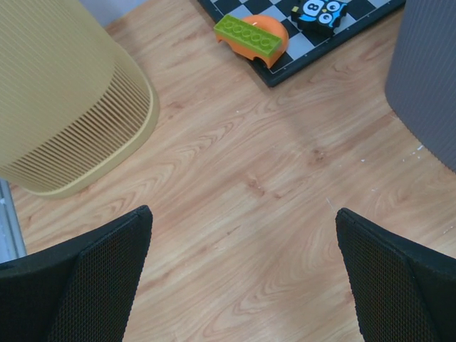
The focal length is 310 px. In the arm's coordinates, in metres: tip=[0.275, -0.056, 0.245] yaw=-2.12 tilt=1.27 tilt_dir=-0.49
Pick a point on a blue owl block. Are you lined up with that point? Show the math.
Blue owl block: at (317, 14)
Where the gripper would land if it went straight down: (285, 264)
Error right in the picture ≈ 0.062 m
Error up in the picture ≈ 0.330 m
Picture right, in the arm's axes = (cos(yaw), sin(yaw)) = (cos(-2.12), sin(-2.12)) = (-0.522, -0.853)
Picture up, in the arm's axes = (-sin(yaw), cos(yaw)) = (0.853, -0.522)
Move = error right * picture right + error up * picture up = 0.062 * (-0.522, -0.853) + 0.330 * (0.853, -0.522) = (0.249, -0.225) m
New position = tip + move = (0.275, -0.056) + (0.249, -0.225) = (0.524, -0.281) m
Distance to move = sqrt(0.249^2 + (-0.225)^2) = 0.336 m
Lined up (within 0.02 m)? 0.336 >= 0.02, so no
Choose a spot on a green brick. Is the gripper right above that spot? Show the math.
Green brick: at (231, 28)
Where the gripper would land if it went straight down: (285, 264)
Error right in the picture ≈ -0.058 m
Error up in the picture ≈ 0.313 m
Picture right, in the arm's axes = (cos(yaw), sin(yaw)) = (cos(-2.12), sin(-2.12)) = (-0.522, -0.853)
Picture up, in the arm's axes = (-sin(yaw), cos(yaw)) = (0.853, -0.522)
Move = error right * picture right + error up * picture up = -0.058 * (-0.522, -0.853) + 0.313 * (0.853, -0.522) = (0.297, -0.114) m
New position = tip + move = (0.275, -0.056) + (0.297, -0.114) = (0.572, -0.170) m
Distance to move = sqrt(0.297^2 + (-0.114)^2) = 0.318 m
Lined up (within 0.02 m)? 0.318 >= 0.02, so no
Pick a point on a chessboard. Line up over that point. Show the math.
Chessboard: at (311, 45)
Where the gripper would land if it went straight down: (285, 264)
Error right in the picture ≈ 0.050 m
Error up in the picture ≈ 0.296 m
Picture right, in the arm's axes = (cos(yaw), sin(yaw)) = (cos(-2.12), sin(-2.12)) = (-0.522, -0.853)
Picture up, in the arm's axes = (-sin(yaw), cos(yaw)) = (0.853, -0.522)
Move = error right * picture right + error up * picture up = 0.050 * (-0.522, -0.853) + 0.296 * (0.853, -0.522) = (0.226, -0.197) m
New position = tip + move = (0.275, -0.056) + (0.226, -0.197) = (0.501, -0.253) m
Distance to move = sqrt(0.226^2 + (-0.197)^2) = 0.300 m
Lined up before moving (within 0.02 m)? 0.300 >= 0.02, so no
